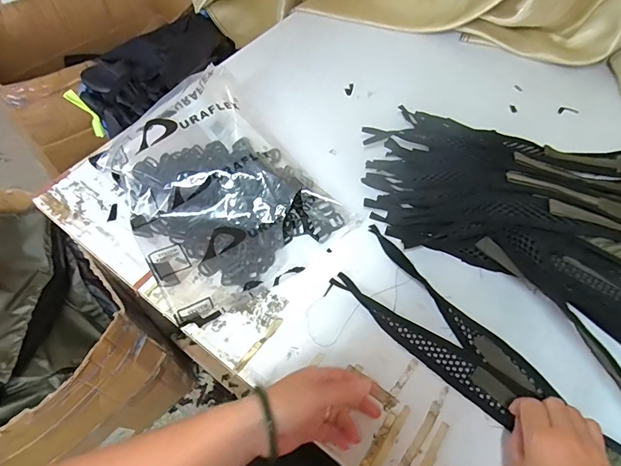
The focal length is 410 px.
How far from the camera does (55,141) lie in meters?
1.215

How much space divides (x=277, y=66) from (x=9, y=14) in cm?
110.5

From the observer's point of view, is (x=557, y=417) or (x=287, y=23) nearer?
(x=557, y=417)

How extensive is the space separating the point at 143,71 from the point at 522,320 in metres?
0.943

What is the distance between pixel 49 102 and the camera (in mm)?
1133

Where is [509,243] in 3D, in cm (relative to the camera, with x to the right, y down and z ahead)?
(25.6, 1.3, 52.4)

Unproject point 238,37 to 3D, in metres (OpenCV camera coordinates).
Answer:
(-0.212, -0.576, 1.199)

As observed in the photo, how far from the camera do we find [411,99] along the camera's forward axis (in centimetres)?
75.9

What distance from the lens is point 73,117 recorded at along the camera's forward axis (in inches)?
46.97

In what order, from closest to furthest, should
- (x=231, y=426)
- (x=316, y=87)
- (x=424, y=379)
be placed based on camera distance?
(x=231, y=426) < (x=424, y=379) < (x=316, y=87)

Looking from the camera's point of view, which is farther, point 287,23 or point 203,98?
point 287,23

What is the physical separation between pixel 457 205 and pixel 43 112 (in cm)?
115.9

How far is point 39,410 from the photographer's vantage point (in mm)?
697

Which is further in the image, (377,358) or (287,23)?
(287,23)

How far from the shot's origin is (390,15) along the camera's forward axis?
0.908 meters

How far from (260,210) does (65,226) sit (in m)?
0.311

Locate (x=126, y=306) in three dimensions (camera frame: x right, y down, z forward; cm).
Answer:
(-35.9, 14.4, 79.6)

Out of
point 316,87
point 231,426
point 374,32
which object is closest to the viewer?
point 231,426

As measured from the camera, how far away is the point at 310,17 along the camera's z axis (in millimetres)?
913

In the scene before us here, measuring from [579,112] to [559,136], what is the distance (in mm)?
79

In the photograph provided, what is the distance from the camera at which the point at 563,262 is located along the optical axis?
506mm

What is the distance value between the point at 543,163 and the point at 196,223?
52.1 centimetres

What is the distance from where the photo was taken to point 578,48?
760 millimetres
